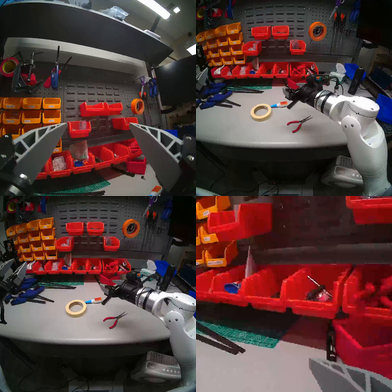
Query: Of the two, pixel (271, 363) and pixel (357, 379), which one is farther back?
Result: Pixel (271, 363)
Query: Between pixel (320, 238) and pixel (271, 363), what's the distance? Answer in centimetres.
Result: 32.5 cm
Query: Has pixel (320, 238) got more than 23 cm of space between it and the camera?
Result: Yes
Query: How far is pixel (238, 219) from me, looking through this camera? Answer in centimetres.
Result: 40.2 cm
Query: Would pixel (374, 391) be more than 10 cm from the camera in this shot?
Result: No
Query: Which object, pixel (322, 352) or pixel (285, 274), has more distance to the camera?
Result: Pixel (285, 274)
